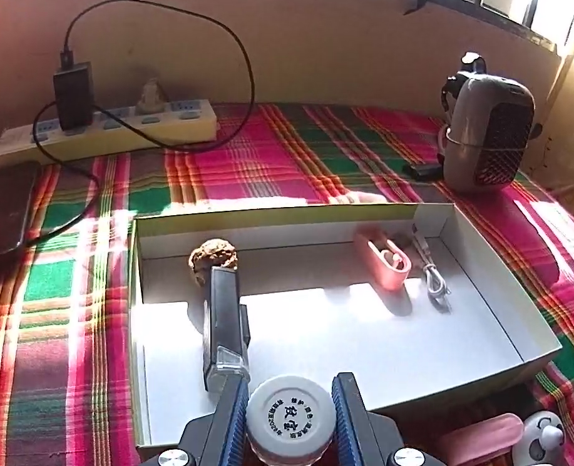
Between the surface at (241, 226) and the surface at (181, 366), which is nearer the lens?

The surface at (181, 366).

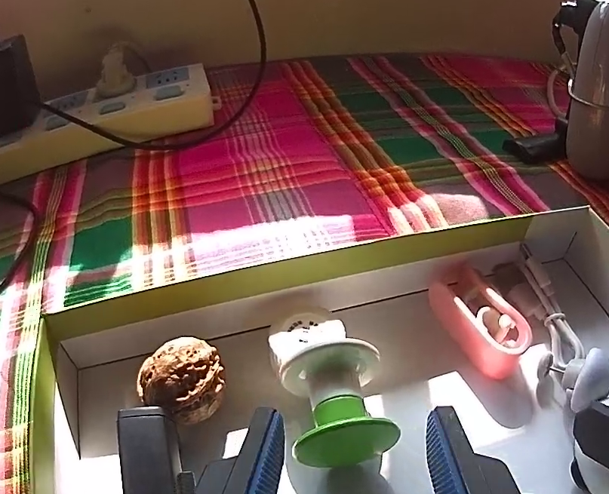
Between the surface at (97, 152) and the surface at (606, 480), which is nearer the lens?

The surface at (606, 480).

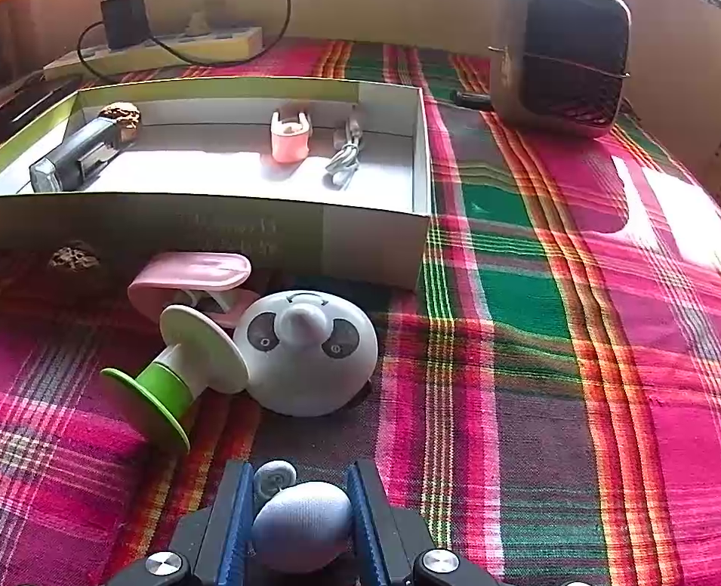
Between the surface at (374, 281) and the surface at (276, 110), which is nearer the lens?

The surface at (374, 281).

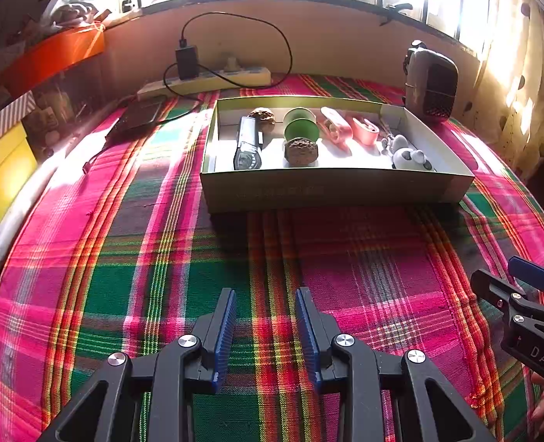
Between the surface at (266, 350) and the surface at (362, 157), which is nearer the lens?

The surface at (266, 350).

